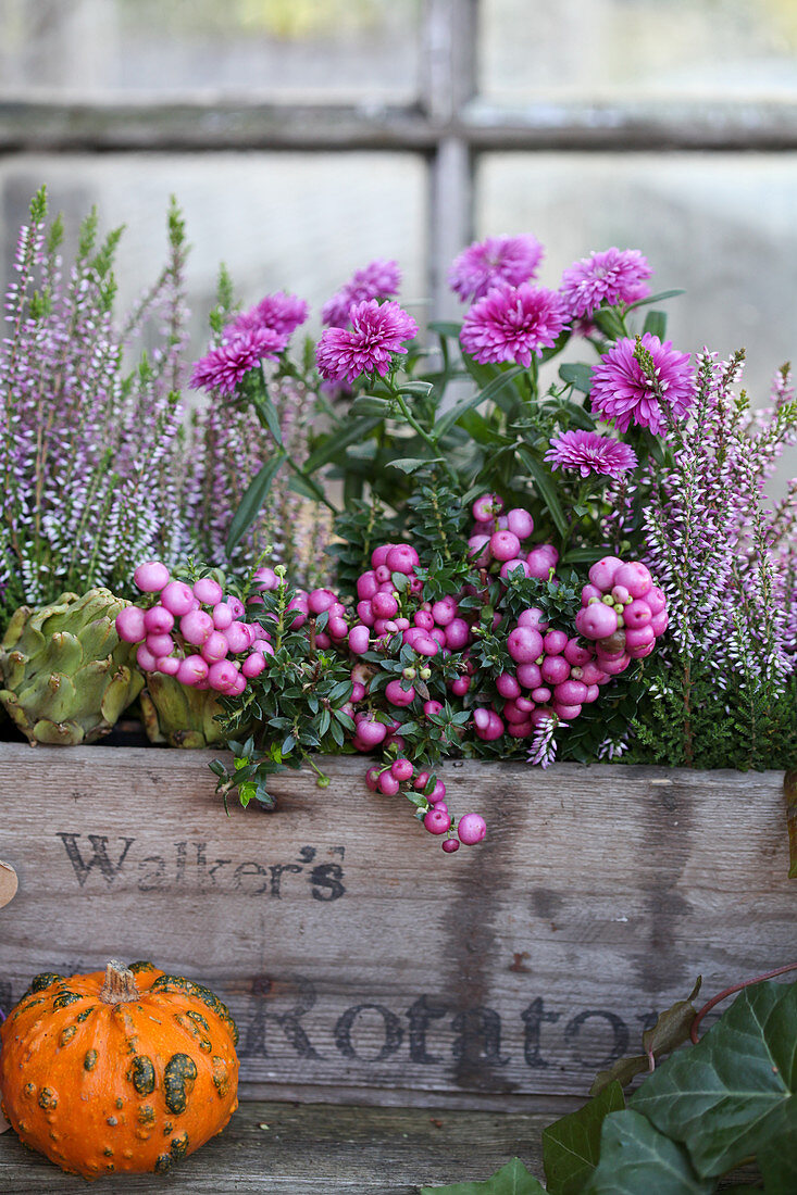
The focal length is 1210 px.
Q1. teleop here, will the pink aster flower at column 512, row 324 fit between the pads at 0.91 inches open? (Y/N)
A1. N

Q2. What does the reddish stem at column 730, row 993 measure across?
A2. about 0.1 inches

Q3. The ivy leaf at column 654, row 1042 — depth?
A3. about 16.2 inches

